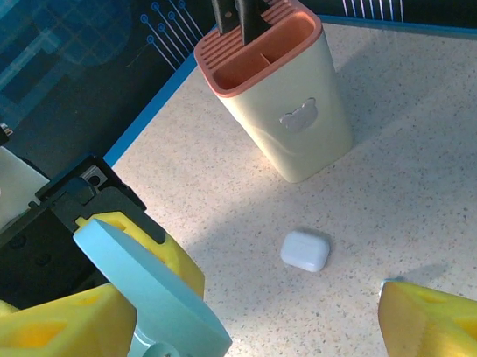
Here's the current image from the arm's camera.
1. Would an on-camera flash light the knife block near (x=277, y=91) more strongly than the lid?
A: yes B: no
B
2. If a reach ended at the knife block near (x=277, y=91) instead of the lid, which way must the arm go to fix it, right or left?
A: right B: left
B
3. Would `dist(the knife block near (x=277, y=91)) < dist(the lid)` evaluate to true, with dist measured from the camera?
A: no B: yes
A
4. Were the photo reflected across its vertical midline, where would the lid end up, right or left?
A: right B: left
A
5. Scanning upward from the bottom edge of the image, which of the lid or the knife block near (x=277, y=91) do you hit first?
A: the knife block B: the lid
B
